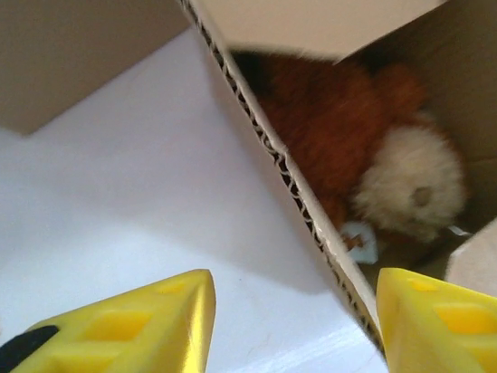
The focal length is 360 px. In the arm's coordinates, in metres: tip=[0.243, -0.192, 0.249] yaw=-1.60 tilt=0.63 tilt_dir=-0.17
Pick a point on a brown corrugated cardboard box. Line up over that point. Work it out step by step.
Brown corrugated cardboard box: pixel (86, 8)
Where the gripper would land: (269, 239)
Offset right in the picture ≈ -0.132 m
Offset up in the picture ≈ 0.165 m
Picture right, in the arm's axes = (cos(yaw), sin(yaw)) = (cos(-1.60), sin(-1.60)) = (-0.029, -1.000)
Picture up, in the arm's axes = (-sin(yaw), cos(yaw)) = (1.000, -0.029)
Move = offset right * picture right + offset up * picture up = -0.132 * (-0.029, -1.000) + 0.165 * (1.000, -0.029) = (0.169, 0.127) m
New position = tip + move = (0.243, -0.192) + (0.169, 0.127) = (0.412, -0.065) m
Distance to move = sqrt(0.169^2 + 0.127^2) = 0.211 m
Lined up before moving (within 0.02 m)? 0.211 >= 0.02, so no
